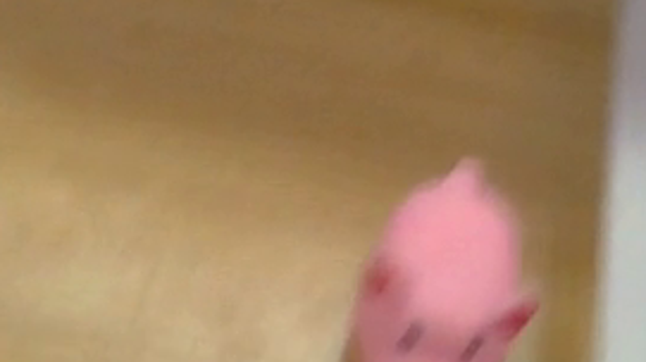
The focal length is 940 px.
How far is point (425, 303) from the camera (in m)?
0.169
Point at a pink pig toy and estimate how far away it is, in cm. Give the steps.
Location: (444, 308)
Edge pixels: (377, 250), (513, 338)
Size in the image = sqrt((513 - 377)**2 + (338 - 250)**2) = 162 px
Physical size ~ 3.0 cm
Depth = focal length * physical size / size in the image = 940 * 3.0 / 162 = 17.4 cm
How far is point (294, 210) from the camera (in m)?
0.211
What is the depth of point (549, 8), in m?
0.259
